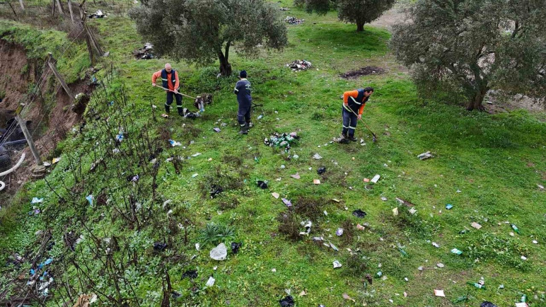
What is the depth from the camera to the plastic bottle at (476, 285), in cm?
493.8
